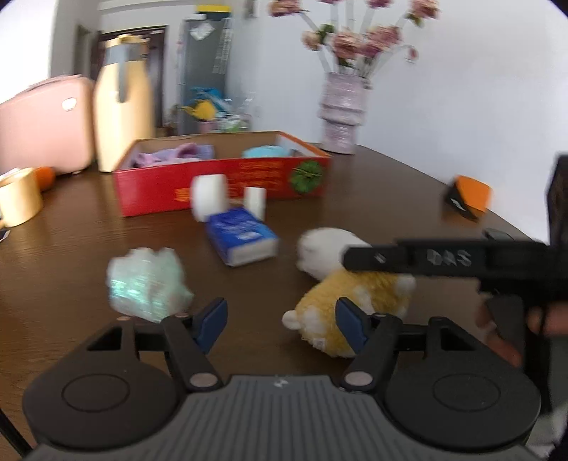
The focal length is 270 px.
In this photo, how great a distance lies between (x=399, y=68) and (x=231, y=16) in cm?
268.5

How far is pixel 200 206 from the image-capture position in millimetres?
306

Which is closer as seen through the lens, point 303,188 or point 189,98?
point 303,188

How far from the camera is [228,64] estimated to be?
2.566 metres

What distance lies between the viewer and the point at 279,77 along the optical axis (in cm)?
153.7

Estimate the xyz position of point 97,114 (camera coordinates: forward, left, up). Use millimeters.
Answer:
(434, 410, 271)

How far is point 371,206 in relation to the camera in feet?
1.422

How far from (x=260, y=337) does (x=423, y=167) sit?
29.37 inches

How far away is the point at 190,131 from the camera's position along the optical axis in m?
2.864

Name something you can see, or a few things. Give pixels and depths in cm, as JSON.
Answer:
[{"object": "crumpled pale green plastic bag", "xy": [147, 284], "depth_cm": 17.8}]

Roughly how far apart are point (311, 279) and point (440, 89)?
70.4 cm

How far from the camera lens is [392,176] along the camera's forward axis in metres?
0.619

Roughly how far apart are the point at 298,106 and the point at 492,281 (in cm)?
150.0

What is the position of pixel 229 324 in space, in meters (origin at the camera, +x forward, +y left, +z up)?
(0.206, 0.043, -0.072)

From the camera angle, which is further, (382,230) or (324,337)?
(382,230)

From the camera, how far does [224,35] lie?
2362 mm

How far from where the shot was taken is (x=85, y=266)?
0.240 m

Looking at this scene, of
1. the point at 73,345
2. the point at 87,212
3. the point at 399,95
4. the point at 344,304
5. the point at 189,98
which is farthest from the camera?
the point at 189,98
